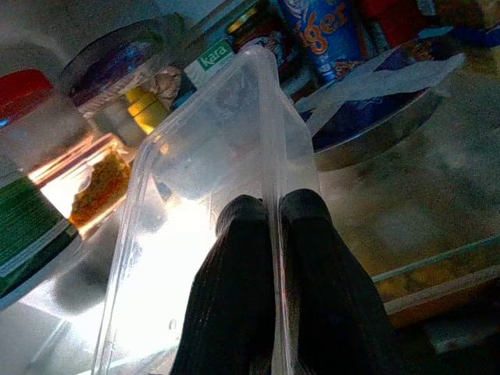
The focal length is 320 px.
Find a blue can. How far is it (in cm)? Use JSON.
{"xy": [326, 27], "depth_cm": 29.3}
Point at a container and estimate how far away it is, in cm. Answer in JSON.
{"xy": [214, 158], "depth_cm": 18.1}
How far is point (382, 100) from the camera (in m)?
0.201
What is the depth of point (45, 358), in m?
0.271
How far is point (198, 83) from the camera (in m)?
0.374
